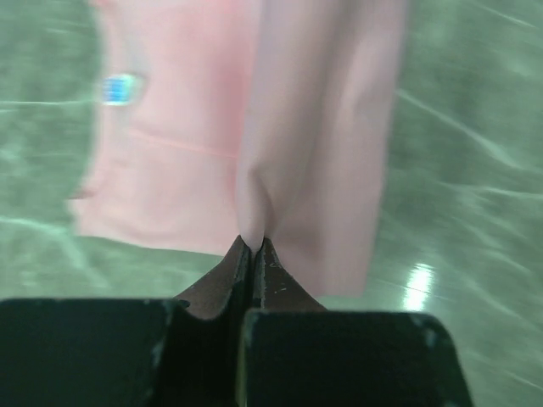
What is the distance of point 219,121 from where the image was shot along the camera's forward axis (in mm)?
254

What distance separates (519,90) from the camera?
0.215 meters

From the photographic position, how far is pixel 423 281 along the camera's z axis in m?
0.228

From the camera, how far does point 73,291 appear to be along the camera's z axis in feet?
0.938

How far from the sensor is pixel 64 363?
3.0 cm

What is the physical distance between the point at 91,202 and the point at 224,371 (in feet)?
0.856

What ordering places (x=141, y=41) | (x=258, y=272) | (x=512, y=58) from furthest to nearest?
(x=141, y=41), (x=512, y=58), (x=258, y=272)

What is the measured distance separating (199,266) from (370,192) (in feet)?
0.463

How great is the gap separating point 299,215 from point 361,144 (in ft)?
0.214

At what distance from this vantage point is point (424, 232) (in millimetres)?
228

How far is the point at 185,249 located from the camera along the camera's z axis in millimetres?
261

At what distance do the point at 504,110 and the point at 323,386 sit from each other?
0.831 ft

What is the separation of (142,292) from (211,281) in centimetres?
20.5

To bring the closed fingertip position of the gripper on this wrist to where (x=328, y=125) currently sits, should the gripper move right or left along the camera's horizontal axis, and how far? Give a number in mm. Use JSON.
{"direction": "right", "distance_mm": 45}

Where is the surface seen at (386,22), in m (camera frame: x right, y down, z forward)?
(0.080, -0.126, 0.226)

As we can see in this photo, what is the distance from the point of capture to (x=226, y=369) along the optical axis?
0.060 m

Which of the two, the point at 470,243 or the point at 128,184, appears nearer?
the point at 470,243

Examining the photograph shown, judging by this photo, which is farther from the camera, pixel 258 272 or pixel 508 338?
pixel 508 338

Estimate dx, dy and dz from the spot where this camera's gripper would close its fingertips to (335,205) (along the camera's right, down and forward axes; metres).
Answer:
(0.051, -0.018, 0.080)

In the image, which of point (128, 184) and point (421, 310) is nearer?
point (421, 310)

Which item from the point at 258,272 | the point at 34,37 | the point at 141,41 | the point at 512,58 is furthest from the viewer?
the point at 34,37

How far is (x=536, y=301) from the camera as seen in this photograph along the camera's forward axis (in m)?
0.214

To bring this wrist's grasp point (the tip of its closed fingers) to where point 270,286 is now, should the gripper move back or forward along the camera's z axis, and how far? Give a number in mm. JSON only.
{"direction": "back", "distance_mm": 59}

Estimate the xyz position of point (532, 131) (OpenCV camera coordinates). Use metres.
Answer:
(0.171, -0.048, 0.214)

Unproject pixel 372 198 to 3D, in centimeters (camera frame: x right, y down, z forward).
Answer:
(7.2, -0.5, 23.3)

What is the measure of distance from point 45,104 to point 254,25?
0.650ft

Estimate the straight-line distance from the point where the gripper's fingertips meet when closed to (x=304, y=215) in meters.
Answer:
0.082
